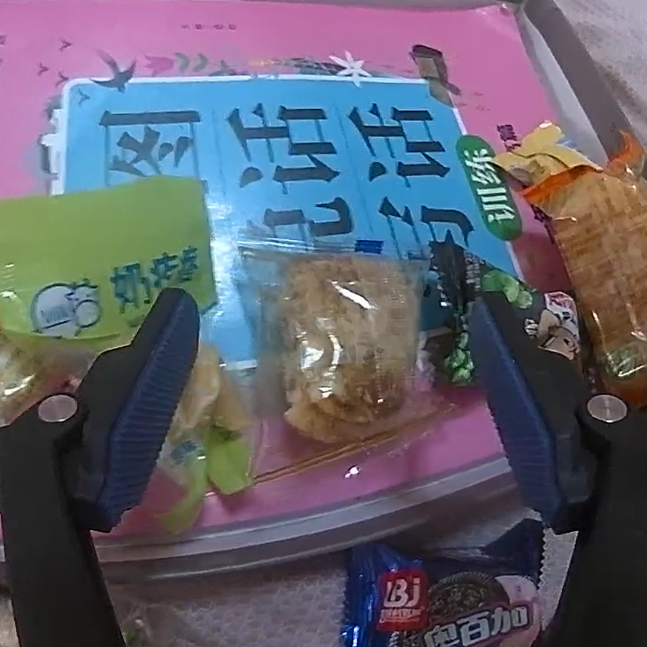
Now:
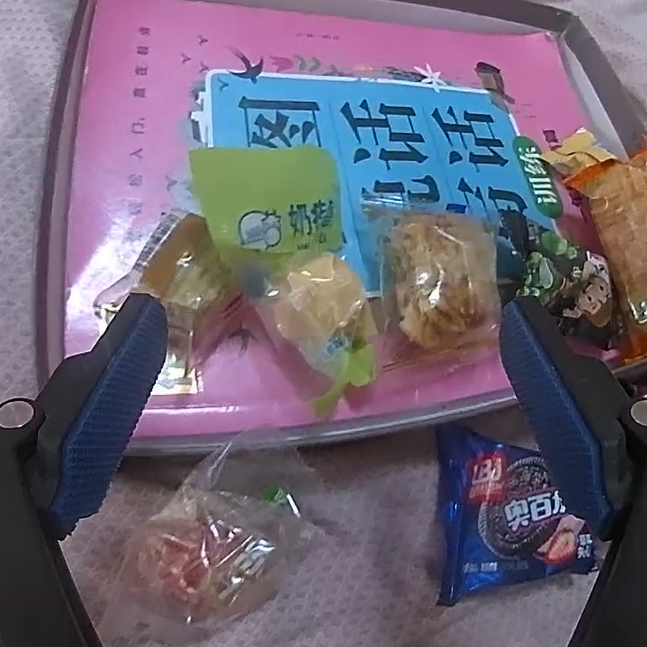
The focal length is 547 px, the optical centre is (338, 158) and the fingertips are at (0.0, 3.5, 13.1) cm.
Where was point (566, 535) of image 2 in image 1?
out of view
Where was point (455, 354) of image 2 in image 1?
[361, 449]
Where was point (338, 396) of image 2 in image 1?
[196, 506]
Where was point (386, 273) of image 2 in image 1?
[271, 339]
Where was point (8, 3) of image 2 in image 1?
out of view
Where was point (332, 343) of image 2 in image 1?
[180, 447]
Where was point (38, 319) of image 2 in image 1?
out of view
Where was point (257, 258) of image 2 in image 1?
[64, 346]
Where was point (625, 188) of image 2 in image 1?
[599, 206]
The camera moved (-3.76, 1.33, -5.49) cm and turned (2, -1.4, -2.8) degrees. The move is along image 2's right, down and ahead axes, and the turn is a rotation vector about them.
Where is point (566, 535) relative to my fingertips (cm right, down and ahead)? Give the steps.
Same point in image 1: out of view, so can't triangulate
Depth by eye ≈ 15.0 cm
Right of the camera ≈ 8.2 cm
Down from the camera ≈ 13.6 cm
Offset = (right, down, depth) - fingertips = (8.2, 13.6, 15.0) - (0.0, 3.5, 13.1) = (8.2, 10.1, 1.9) cm
Is that point where the fingertips would close? no
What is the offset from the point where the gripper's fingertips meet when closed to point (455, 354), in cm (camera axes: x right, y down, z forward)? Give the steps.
Same point in image 1: (361, 449)
Lens distortion: too large to triangulate
Depth by eye ≈ 19.0 cm
Right of the camera ≈ 4.3 cm
Down from the camera ≈ 7.2 cm
Offset = (right, down, depth) - fingertips = (4.3, 7.2, 19.0) - (0.0, 3.5, 13.1) = (4.3, 3.7, 5.9) cm
Is that point where the fingertips would close? no
